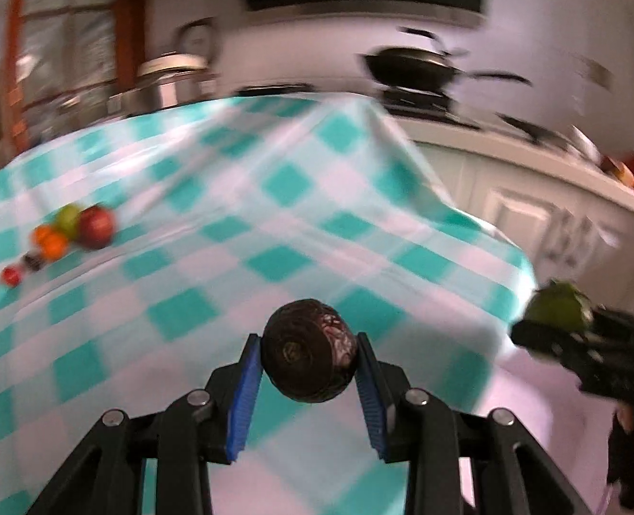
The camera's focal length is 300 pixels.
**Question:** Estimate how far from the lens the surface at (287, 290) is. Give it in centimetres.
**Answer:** 27.2 cm, roughly.

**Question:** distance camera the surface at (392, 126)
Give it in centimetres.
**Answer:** 40.7 cm from the camera.

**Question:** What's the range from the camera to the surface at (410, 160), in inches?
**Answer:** I'd say 15.6 in.

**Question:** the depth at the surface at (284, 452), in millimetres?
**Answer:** It's roughly 144 mm from the lens.

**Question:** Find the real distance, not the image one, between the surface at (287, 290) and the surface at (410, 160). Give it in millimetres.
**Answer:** The distance is about 267 mm.

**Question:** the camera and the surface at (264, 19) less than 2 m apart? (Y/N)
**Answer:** Y

